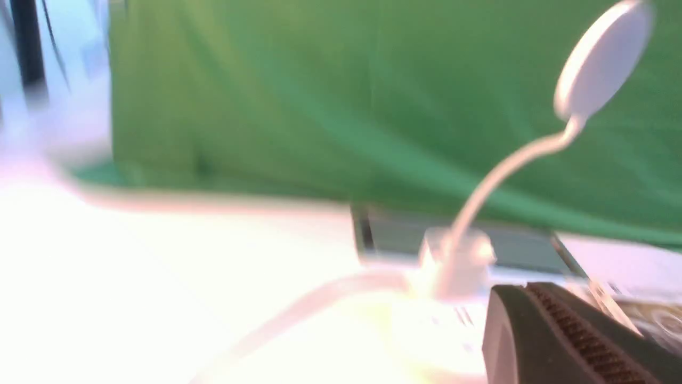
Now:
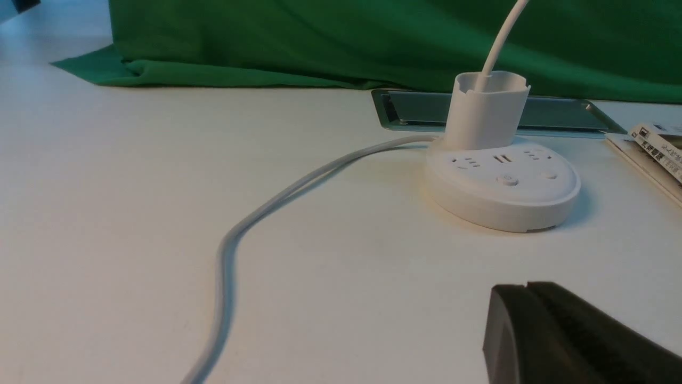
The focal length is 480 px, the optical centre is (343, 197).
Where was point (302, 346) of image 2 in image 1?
out of view
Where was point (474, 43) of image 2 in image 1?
[447, 177]
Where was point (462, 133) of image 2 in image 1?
[430, 288]
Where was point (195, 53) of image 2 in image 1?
[188, 164]
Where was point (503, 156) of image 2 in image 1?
[465, 310]
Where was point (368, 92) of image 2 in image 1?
[348, 209]
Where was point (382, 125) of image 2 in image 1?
[359, 254]
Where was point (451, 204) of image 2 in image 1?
[414, 362]
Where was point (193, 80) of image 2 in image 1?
[183, 190]
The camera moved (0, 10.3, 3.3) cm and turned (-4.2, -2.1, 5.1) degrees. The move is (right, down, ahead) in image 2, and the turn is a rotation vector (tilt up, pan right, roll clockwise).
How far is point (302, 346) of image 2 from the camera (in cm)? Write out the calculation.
Same point in image 1: out of view, so can't triangulate
Depth ≈ 28.3 cm
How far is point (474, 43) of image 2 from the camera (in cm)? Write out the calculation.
Same point in image 1: (447, 177)
Lens distortion: small
Without the rotation = (447, 177) rotated by (4.2, 2.1, -5.1) degrees = (462, 131)
Shift in y = 131 - 43 = 88 px
Pixels from centre = 131 - 197 = -66 px
Depth = (focal length × move down - pixels from centre × move ahead) / shift = (480 × 10.3 - (-66) × 3.3) / 88 = (4944 - (-217.8)) / 88 = 5161.8 / 88 = 58.7 cm
